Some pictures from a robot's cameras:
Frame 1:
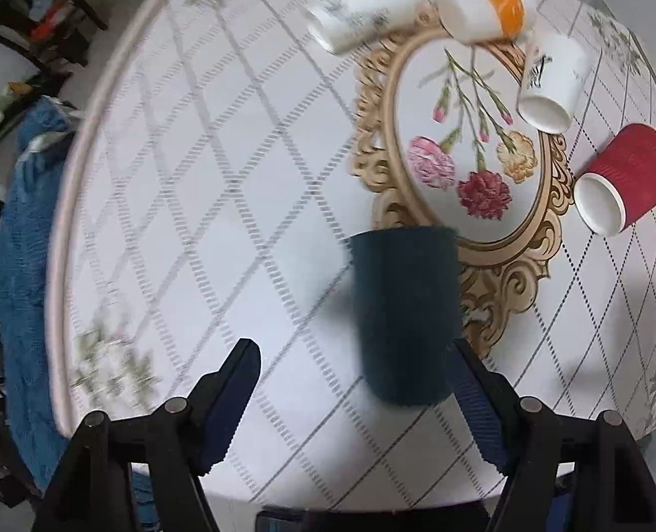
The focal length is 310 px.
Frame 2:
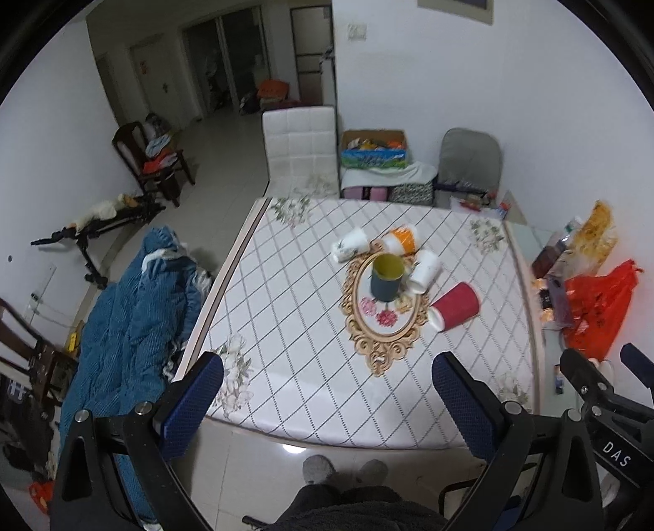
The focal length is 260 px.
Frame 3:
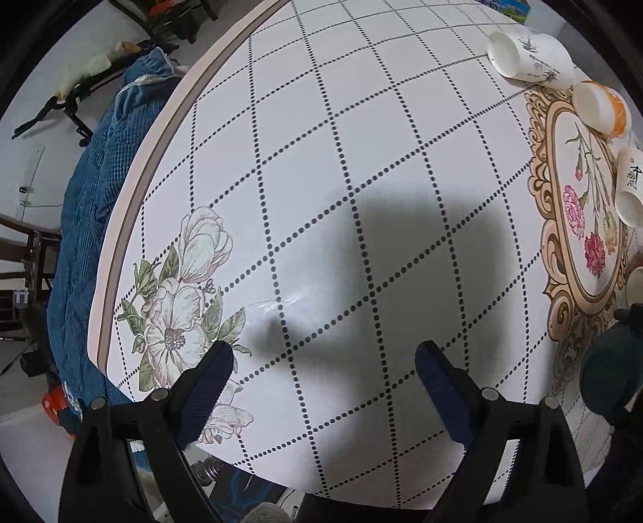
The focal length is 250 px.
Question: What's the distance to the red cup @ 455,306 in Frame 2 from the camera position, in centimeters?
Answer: It's 49.1 cm away.

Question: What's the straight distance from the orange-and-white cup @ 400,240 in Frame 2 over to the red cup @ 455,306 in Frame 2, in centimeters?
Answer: About 21.5 cm apart.

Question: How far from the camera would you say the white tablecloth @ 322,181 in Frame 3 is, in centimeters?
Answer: 15.2 cm.

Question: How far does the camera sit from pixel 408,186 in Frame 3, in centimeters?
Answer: Depth: 14.6 cm.

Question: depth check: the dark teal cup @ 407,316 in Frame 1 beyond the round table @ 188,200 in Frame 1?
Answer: No

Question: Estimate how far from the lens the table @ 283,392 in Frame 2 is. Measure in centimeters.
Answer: About 47.0 cm.

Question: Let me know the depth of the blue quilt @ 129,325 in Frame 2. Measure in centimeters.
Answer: Around 84.5 cm.

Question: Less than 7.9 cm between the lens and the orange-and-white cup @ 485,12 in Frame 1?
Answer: No

